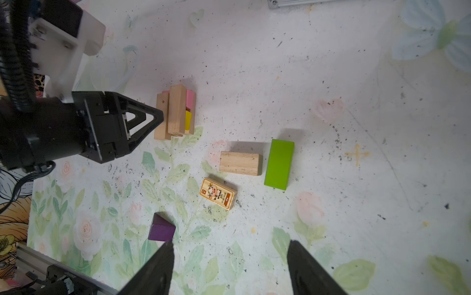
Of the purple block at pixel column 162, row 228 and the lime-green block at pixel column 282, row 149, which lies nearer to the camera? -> the lime-green block
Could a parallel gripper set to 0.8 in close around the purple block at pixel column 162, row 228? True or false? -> false
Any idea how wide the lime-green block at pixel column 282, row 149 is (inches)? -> around 1.1 in
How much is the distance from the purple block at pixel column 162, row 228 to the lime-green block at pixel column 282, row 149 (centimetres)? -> around 24.5 cm
